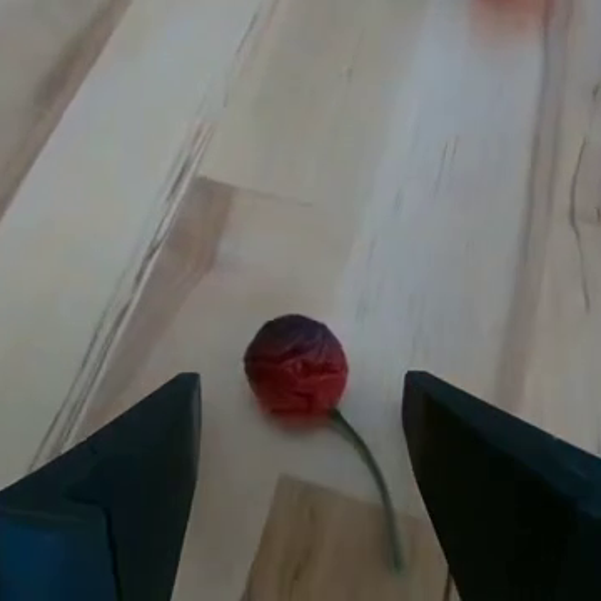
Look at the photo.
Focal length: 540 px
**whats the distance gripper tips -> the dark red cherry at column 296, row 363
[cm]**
1.0 centimetres

